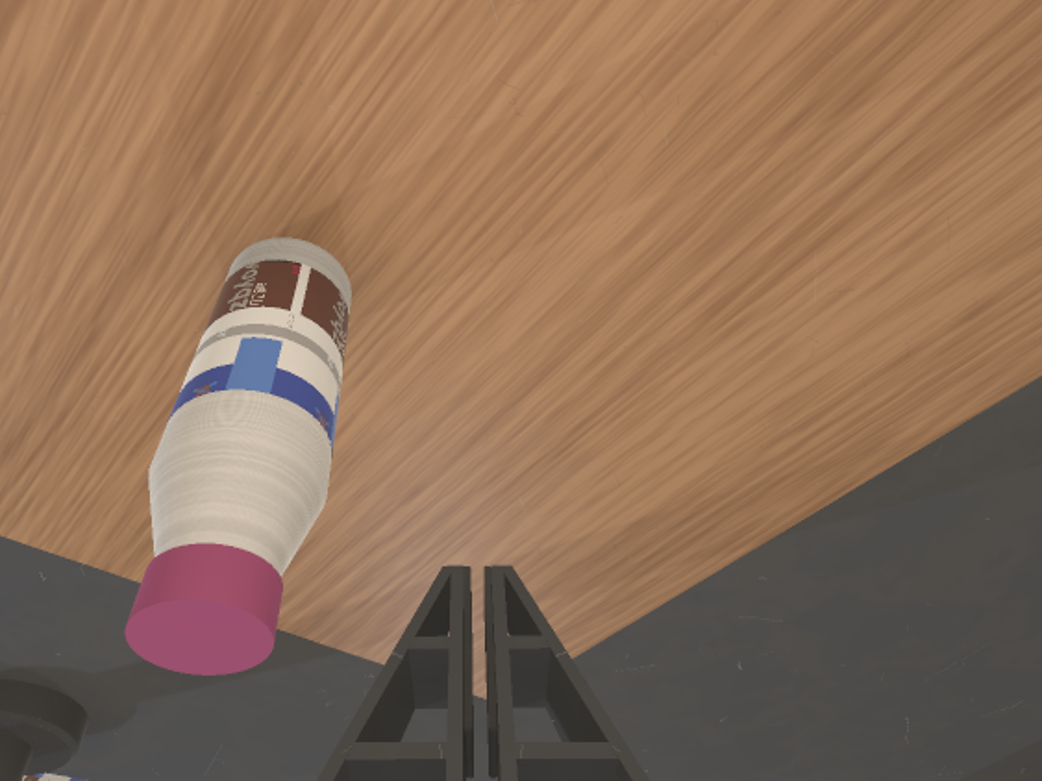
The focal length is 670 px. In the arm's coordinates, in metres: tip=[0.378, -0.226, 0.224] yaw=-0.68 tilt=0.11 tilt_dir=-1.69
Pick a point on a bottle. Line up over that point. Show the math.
Bottle: pixel (243, 461)
Spot straight below the gripper: (445, 231)
Error right in the picture ≈ -0.052 m
Error up in the picture ≈ -0.003 m
Picture right, in the arm's axes = (cos(yaw), sin(yaw)) = (cos(-0.68), sin(-0.68)) = (0.778, -0.629)
Picture up, in the arm's axes = (-sin(yaw), cos(yaw)) = (0.629, 0.778)
Move = error right × picture right + error up × picture up = -0.052 × (0.778, -0.629) + (-0.003) × (0.629, 0.778) = (-0.042, 0.030) m
Target = tip + move = (0.378, -0.226) + (-0.042, 0.030) = (0.336, -0.196) m
Length of the move = √((-0.042)² + 0.030²) = 0.052 m
Lined up before moving (within 0.02 m)? 0.052 ≥ 0.02, so no
